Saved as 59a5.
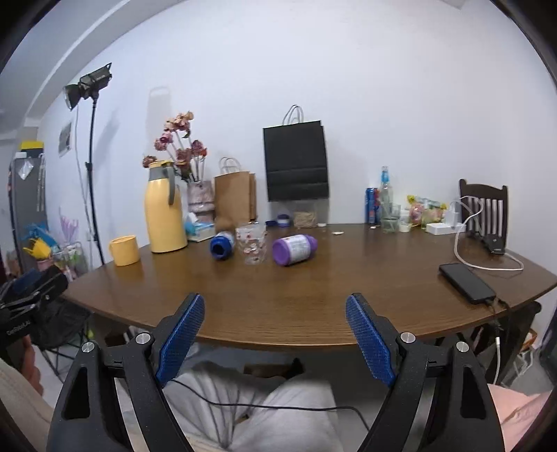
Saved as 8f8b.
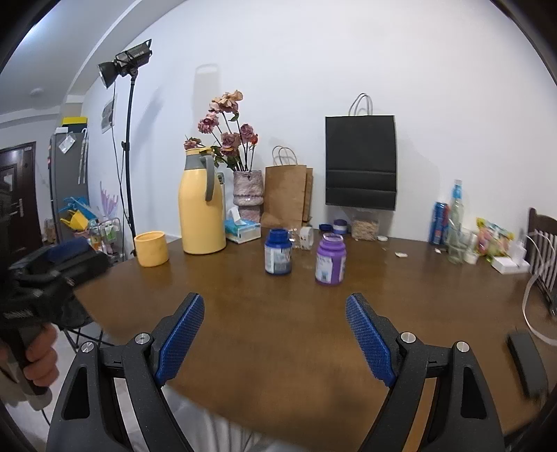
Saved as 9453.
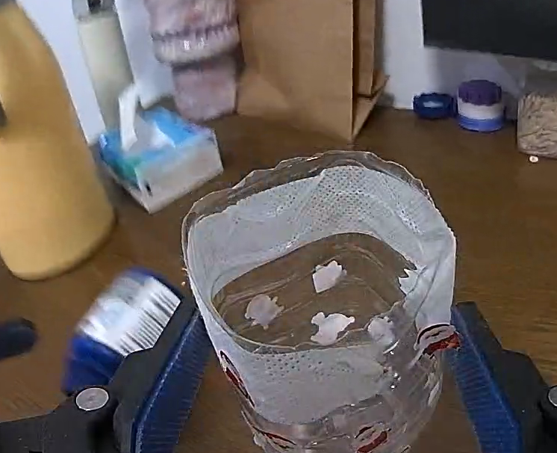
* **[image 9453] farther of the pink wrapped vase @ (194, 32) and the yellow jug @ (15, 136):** The pink wrapped vase
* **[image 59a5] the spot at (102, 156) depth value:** 1.11 metres
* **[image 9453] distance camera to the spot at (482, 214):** 0.38 metres
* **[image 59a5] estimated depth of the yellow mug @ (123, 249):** 0.53 metres
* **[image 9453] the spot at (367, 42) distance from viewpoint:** 0.50 metres
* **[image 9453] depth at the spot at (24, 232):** 0.39 metres
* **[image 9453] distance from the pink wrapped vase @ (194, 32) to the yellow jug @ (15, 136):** 0.31 metres
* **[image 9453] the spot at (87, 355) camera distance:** 0.25 metres
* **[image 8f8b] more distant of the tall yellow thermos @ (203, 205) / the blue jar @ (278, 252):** The tall yellow thermos
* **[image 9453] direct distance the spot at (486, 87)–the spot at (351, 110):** 0.17 metres
